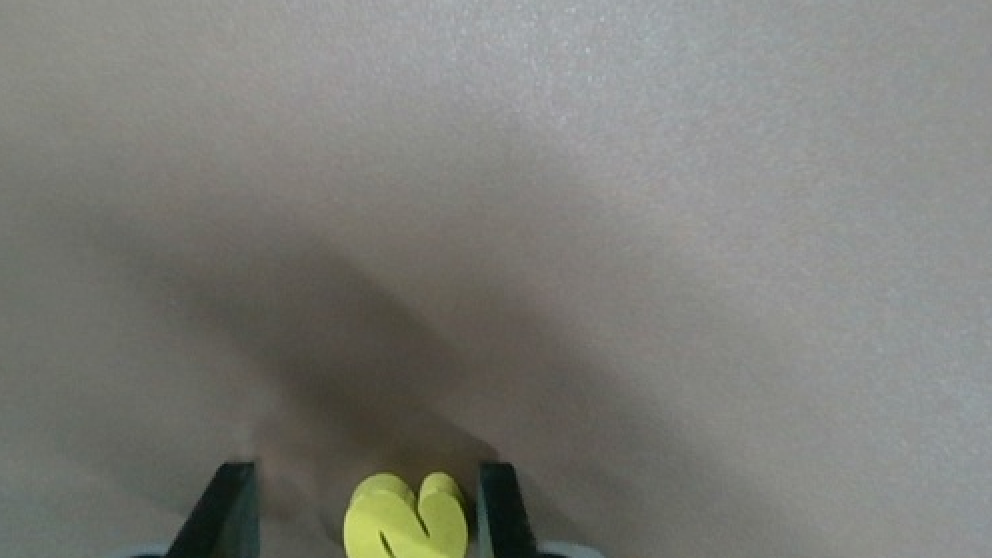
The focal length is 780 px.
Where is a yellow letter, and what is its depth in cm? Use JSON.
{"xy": [389, 533], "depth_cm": 15.3}
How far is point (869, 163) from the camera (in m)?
0.147
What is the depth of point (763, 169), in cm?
14.8
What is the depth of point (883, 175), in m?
0.147
